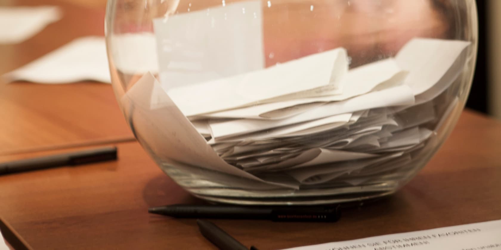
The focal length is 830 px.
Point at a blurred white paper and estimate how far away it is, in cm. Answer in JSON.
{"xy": [260, 84], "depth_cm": 61.8}
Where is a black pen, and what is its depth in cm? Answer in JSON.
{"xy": [251, 212], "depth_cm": 58.1}
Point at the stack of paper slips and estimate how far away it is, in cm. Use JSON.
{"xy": [308, 116], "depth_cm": 55.3}
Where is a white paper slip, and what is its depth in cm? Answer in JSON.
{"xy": [316, 101], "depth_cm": 56.2}
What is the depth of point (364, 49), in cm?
60.8
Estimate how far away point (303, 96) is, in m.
0.57
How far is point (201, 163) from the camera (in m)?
0.57
